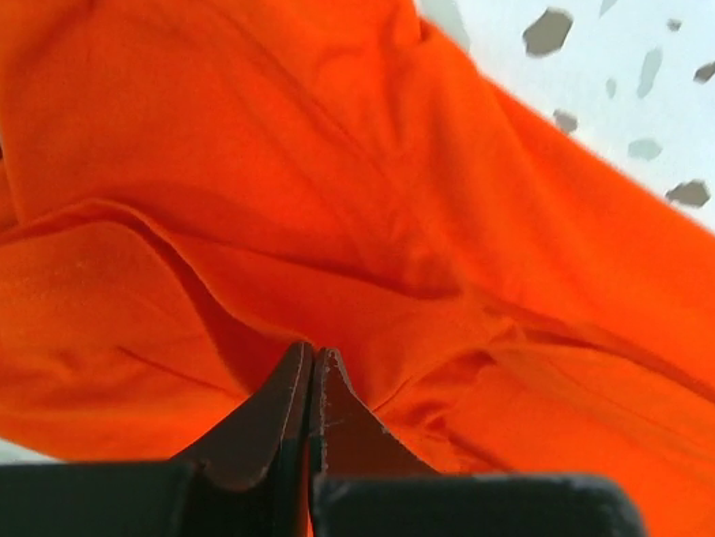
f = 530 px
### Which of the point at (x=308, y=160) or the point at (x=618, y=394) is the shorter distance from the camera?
the point at (x=308, y=160)

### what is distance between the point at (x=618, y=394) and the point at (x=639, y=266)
0.060 m

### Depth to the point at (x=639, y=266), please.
0.223 m

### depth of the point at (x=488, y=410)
0.237 m

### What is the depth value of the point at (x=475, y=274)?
0.216 m

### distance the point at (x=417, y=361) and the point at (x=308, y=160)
0.092 m

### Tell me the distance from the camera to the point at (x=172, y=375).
0.213 m

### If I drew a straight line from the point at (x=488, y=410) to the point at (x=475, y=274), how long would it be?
0.065 m

